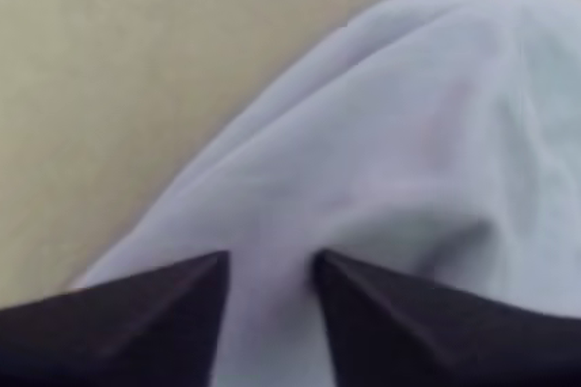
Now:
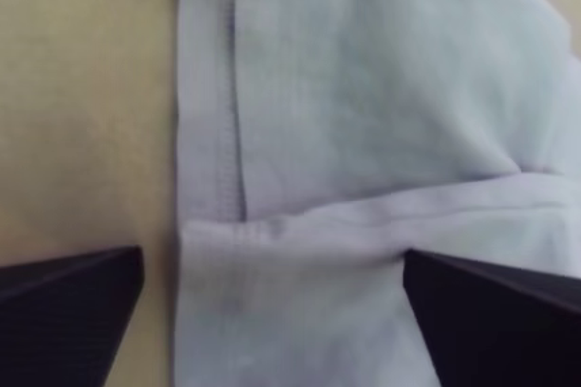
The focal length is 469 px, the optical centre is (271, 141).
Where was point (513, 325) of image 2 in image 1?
on the gripper
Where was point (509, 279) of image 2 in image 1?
on the gripper
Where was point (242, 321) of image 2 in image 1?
out of view
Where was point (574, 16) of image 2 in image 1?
out of view
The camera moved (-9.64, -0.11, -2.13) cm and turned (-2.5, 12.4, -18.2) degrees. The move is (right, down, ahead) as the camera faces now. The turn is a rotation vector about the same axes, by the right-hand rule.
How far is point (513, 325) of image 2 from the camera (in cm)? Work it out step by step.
Same point in image 1: it moves with the camera, so can't triangulate
Estimated depth: about 6.6 cm
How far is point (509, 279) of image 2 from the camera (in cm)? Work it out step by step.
Same point in image 1: it moves with the camera, so can't triangulate
Estimated depth: about 7.1 cm
